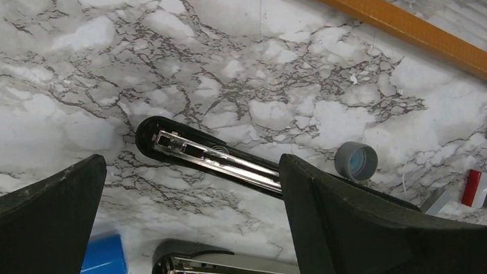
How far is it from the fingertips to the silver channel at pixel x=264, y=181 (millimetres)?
81

